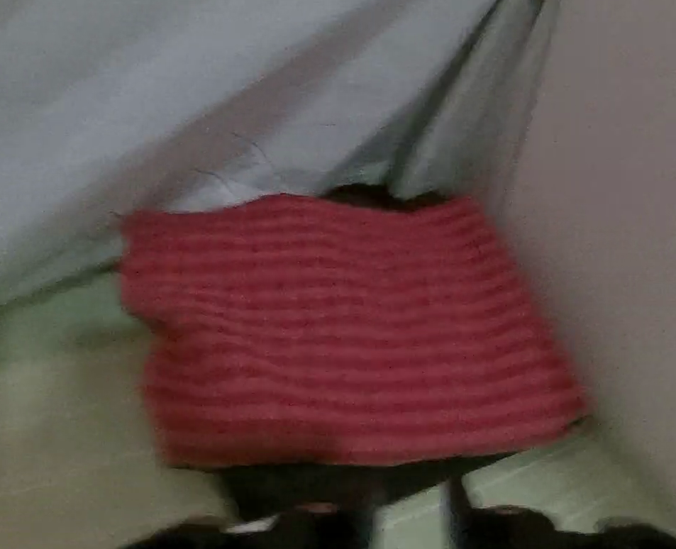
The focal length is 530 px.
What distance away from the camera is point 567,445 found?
0.31 meters

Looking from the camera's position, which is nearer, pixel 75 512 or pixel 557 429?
pixel 75 512

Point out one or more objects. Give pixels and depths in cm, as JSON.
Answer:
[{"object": "folded red striped cloth", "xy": [349, 332], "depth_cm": 30.1}]

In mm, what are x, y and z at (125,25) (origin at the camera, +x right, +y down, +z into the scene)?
(-128, -149, 269)

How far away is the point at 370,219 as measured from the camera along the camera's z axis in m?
0.37

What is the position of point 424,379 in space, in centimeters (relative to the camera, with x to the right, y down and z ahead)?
(4.8, 5.9, 28.7)

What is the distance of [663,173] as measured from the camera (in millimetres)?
276

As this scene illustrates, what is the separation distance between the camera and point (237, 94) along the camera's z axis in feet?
1.10

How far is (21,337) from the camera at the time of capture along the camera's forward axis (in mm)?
344

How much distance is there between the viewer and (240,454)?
25.2 cm

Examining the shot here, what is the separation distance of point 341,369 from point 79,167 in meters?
0.21

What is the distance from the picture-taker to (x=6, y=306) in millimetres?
372

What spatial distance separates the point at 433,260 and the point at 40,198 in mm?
268

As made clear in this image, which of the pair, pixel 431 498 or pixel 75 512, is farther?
pixel 431 498

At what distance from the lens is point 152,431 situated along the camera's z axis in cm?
28.4

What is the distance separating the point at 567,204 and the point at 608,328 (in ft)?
0.31

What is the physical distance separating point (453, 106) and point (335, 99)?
0.10 m
